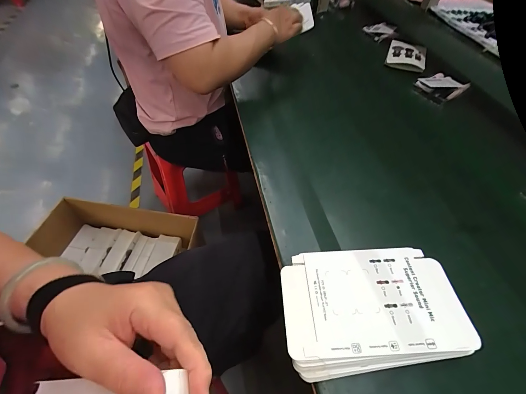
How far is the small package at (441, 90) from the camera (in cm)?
65.5
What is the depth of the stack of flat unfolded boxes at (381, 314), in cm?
31.5
